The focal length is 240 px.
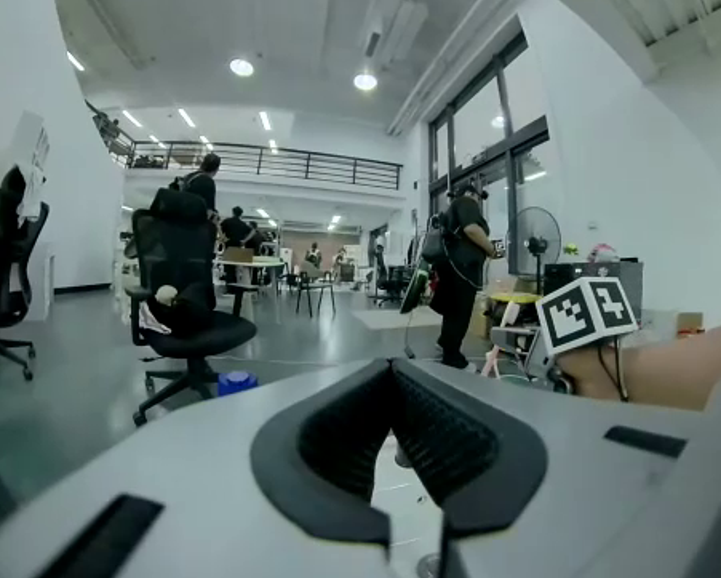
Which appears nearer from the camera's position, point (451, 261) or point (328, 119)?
point (451, 261)

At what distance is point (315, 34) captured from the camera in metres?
3.614

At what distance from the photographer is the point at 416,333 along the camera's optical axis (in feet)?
9.363

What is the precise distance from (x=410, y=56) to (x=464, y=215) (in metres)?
5.192

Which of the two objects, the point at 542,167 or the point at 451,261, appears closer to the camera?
the point at 451,261

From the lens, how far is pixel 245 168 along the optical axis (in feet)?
19.080

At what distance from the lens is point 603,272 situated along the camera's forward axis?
3.607ft

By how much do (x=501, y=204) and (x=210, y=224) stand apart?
386.2 cm

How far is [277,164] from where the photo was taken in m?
5.877

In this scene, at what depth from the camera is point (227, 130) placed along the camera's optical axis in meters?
6.177

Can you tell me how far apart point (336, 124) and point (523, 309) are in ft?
22.353

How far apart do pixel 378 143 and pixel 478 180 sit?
151.77 inches

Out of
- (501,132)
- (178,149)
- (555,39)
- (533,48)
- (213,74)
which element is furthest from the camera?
(178,149)

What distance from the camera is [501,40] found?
92.23 inches

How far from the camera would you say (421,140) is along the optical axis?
17.661 feet

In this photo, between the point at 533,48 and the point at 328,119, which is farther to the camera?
the point at 328,119

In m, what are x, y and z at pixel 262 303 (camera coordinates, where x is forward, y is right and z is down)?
(4.117, -1.665, 0.276)

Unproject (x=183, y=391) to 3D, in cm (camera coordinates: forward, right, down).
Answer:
(127.6, -103.8, 63.5)

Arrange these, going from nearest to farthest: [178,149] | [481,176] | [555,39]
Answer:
[555,39] < [481,176] < [178,149]

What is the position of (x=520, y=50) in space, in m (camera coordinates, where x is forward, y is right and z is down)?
(2.220, 2.548, -3.755)

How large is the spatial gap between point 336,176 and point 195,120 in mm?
4982

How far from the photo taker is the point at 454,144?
4.455m

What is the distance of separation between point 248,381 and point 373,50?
17.421 ft
